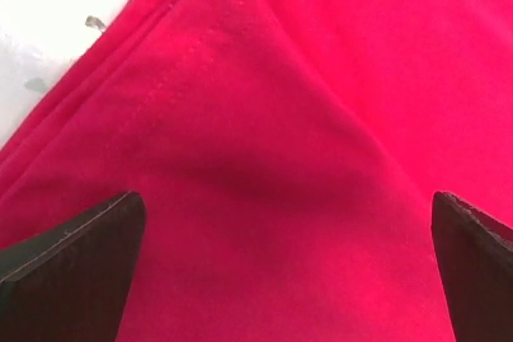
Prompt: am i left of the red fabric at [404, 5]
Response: Yes.

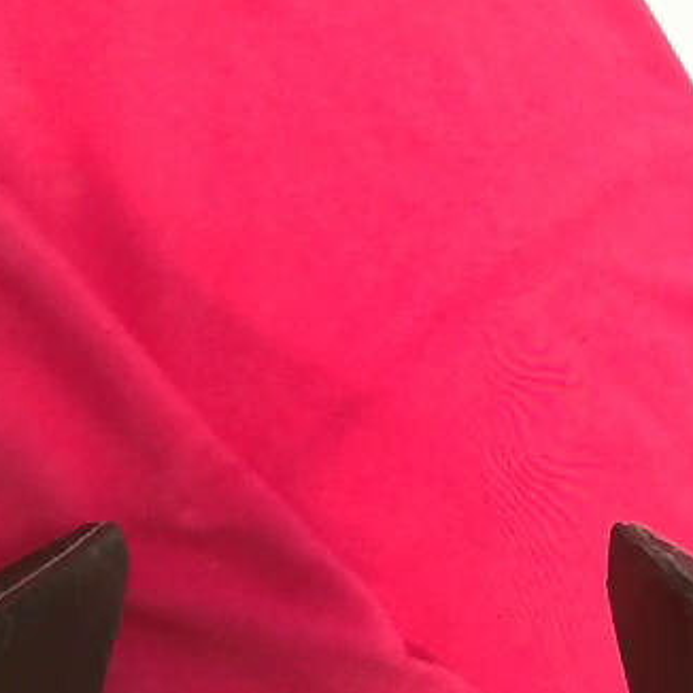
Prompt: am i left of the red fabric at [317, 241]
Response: No.

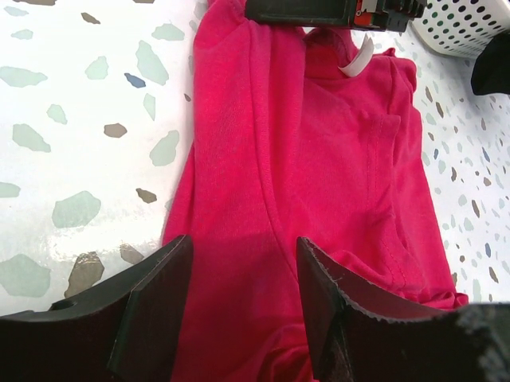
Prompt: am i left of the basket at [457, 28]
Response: Yes.

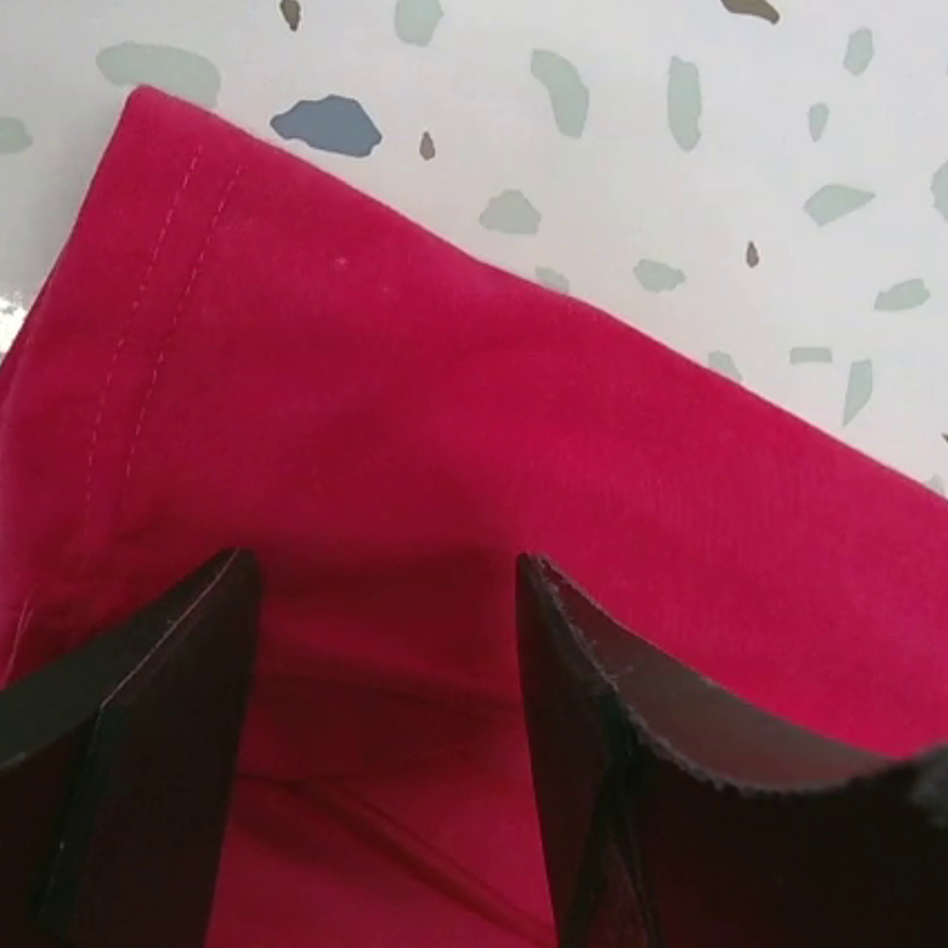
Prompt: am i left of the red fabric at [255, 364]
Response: No.

